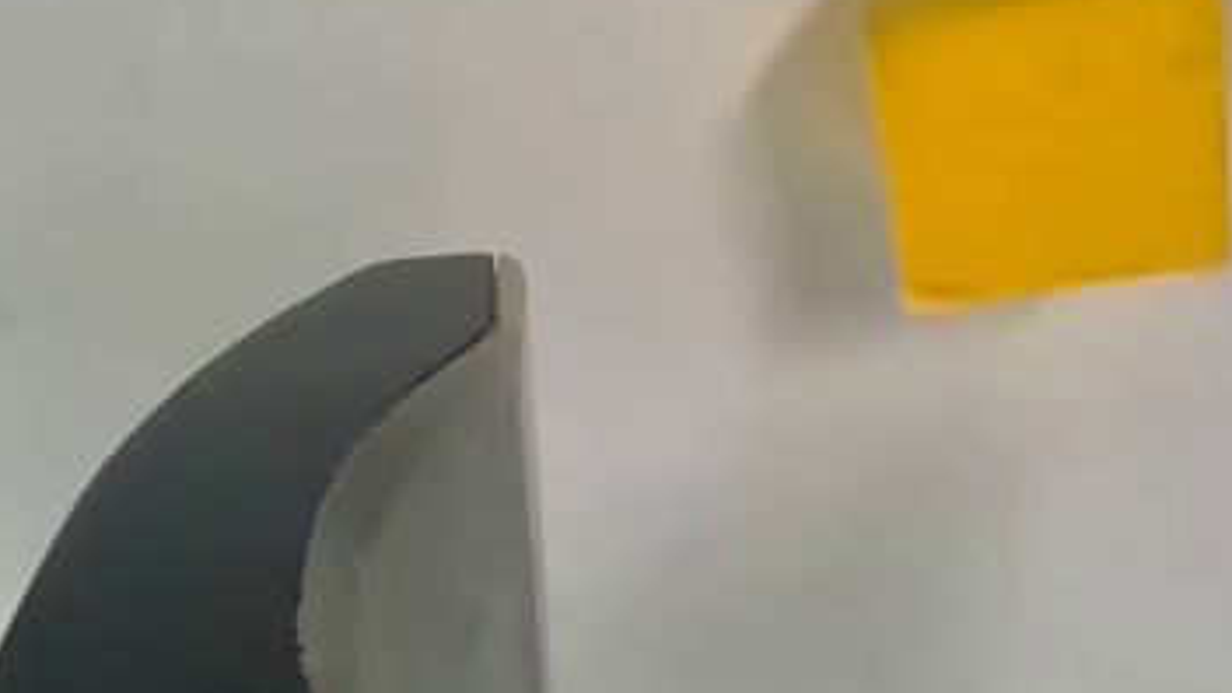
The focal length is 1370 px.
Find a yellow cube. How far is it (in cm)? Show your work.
Pixel: (1055, 40)
Edges: (881, 123), (1227, 71)
Span in the image = sqrt((1227 - 881)^2 + (123 - 71)^2) = 350 px
Physical span ≈ 3.9 cm
Distance from the camera = focal length * physical span / span in the image = 1370 * 3.9 / 350 = 15.3 cm
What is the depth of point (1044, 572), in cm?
24.7
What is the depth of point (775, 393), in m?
0.239
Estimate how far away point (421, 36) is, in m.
0.217
